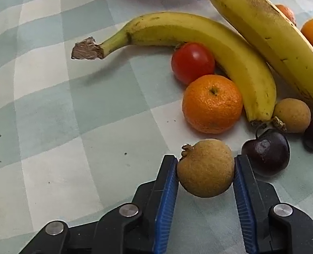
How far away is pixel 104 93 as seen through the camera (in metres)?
0.189

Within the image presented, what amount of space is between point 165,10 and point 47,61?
0.128 meters

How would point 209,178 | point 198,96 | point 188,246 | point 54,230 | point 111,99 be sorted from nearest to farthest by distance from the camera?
1. point 54,230
2. point 209,178
3. point 188,246
4. point 198,96
5. point 111,99

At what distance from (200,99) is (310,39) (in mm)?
124

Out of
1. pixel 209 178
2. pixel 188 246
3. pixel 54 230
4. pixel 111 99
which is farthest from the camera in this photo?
pixel 111 99

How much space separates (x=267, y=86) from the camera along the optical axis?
157 mm

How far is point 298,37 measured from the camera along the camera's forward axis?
0.142 m

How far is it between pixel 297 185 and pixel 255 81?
78 mm

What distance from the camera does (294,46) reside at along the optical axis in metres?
0.142

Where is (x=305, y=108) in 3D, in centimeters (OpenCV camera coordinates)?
(10.0, -1.1, 14.7)

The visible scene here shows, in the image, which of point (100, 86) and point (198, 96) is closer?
point (198, 96)

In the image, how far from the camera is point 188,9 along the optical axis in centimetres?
23.5

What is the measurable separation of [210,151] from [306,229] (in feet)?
0.195

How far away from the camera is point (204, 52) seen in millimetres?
172

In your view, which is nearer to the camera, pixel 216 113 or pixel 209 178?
pixel 209 178

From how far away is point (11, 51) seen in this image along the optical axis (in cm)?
22.3

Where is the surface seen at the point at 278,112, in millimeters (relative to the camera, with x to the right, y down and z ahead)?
(82, -9, 154)

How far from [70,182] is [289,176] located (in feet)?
0.473

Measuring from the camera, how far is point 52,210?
0.148 m

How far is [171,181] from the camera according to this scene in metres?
0.102

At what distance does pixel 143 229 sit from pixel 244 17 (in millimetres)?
150

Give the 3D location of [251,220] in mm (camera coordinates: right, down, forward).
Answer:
(30, 32, 74)

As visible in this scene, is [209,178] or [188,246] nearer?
[209,178]
